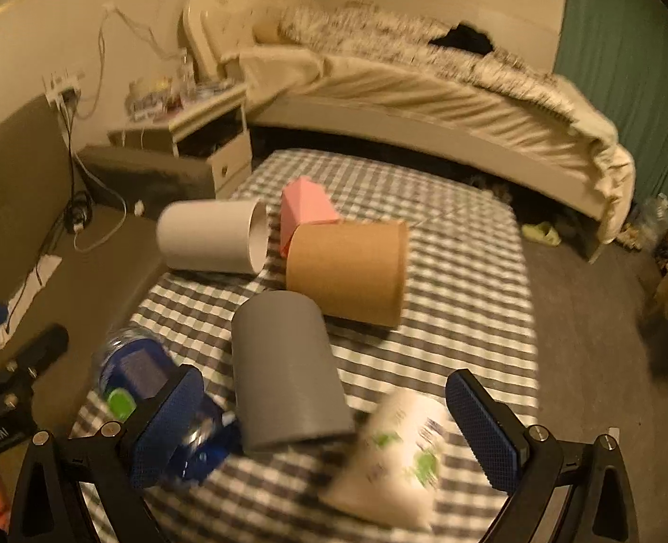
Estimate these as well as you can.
Give me the depth of the grey-and-white checked tablecloth at [459, 268]. Answer in cm.
Roughly 30.2 centimetres
Give me the depth of the blue label at [146, 383]. Answer in cm.
Roughly 14.2 centimetres
Give me the depth of the spot at pixel [455, 302]. Answer in cm.
Roughly 27.3 centimetres
